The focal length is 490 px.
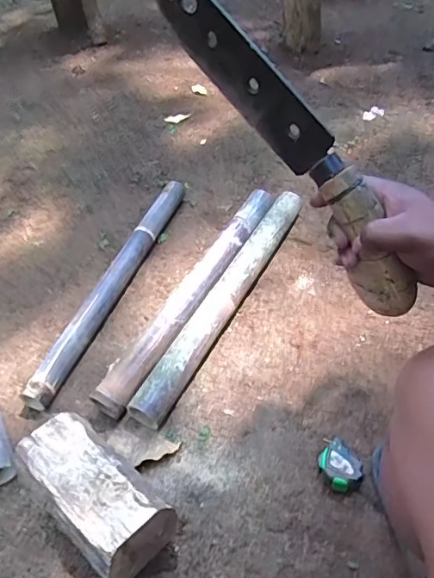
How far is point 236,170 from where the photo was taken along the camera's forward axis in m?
1.529

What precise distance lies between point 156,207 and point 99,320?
0.375 metres

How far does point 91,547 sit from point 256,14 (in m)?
2.294

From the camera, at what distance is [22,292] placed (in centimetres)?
127.4

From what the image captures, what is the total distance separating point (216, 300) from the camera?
110.0 centimetres

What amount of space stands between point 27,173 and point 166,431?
1042 millimetres

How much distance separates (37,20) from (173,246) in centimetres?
182.4

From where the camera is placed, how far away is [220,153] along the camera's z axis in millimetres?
1612

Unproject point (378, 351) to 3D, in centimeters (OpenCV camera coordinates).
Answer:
(33.6, 13.1, 101.9)

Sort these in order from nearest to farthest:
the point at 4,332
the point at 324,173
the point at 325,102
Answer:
the point at 324,173 → the point at 4,332 → the point at 325,102

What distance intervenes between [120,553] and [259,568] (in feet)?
0.727

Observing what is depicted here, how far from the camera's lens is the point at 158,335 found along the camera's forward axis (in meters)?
1.048

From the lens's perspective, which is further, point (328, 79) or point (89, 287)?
point (328, 79)

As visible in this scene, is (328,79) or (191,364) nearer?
(191,364)

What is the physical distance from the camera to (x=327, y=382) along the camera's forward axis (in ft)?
3.300

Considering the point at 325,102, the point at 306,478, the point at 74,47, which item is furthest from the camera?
the point at 74,47

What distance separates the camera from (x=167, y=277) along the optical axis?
1.249 metres

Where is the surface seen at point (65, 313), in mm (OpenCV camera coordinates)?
(-366, 60, 1227)

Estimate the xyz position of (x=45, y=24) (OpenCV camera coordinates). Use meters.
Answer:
(-0.832, -1.284, 2.412)

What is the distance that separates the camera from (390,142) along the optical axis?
1.552m

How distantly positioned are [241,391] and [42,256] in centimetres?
69.6

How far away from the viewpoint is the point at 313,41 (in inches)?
81.29

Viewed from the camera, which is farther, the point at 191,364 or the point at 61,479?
the point at 191,364
